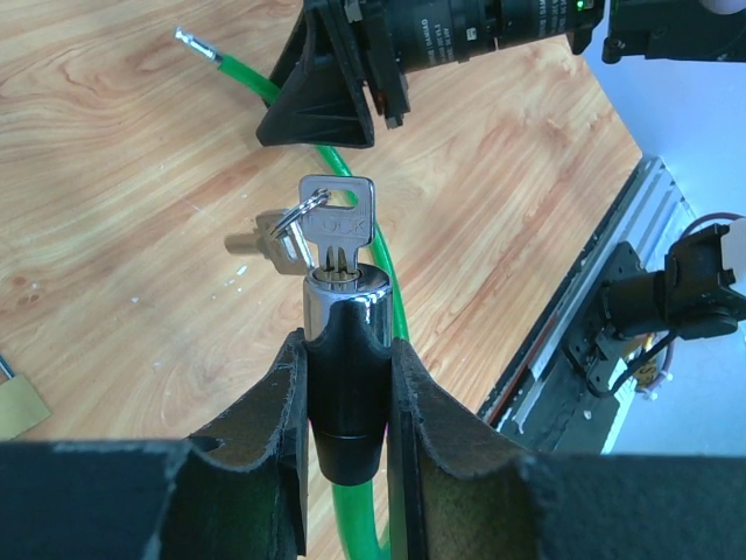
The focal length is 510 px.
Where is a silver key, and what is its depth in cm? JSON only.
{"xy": [337, 226], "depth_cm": 12.2}
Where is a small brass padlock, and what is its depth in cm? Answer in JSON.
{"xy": [8, 411], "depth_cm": 24.3}
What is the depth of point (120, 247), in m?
0.299
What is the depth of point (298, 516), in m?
0.091
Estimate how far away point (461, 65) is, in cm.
51.9
